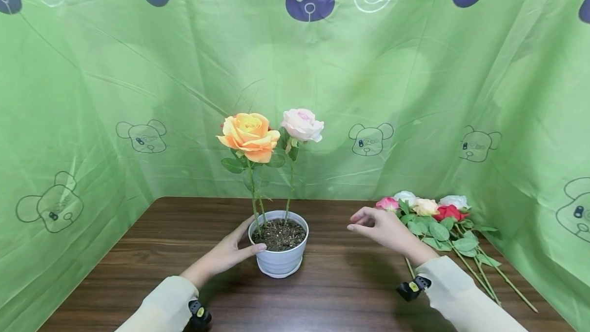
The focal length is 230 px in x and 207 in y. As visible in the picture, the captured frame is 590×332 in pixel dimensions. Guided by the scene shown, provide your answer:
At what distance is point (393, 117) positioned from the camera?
60.1 cm

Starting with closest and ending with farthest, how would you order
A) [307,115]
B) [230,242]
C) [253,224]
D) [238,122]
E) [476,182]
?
[238,122] → [307,115] → [230,242] → [253,224] → [476,182]

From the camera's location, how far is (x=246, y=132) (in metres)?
0.320

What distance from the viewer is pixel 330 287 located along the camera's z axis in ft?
1.606

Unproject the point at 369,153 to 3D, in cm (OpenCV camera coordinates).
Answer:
(21.6, -3.9, 66.5)

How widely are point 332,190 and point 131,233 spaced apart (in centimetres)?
59.8

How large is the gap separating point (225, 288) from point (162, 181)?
444 mm

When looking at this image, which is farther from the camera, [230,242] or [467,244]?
[467,244]

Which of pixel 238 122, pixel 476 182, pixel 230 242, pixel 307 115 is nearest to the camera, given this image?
pixel 238 122

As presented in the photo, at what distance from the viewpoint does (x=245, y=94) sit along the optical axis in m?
0.559

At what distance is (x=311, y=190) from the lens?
29.22 inches

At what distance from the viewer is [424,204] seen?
2.265 ft

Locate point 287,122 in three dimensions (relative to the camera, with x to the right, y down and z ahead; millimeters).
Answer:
(-13, -86, 402)

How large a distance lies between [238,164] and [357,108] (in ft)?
1.109

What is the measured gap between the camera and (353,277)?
1.688 feet

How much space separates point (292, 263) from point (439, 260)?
0.273 metres

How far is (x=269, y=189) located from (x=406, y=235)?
18.35 inches

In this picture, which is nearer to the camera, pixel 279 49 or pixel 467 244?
pixel 279 49

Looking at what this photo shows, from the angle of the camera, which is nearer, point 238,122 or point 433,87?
point 238,122

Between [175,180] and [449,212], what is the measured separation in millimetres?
844

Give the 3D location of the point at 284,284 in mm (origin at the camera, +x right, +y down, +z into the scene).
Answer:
(-23, 288, 496)

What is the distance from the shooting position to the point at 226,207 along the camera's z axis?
736 mm

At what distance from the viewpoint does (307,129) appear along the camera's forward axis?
393 mm
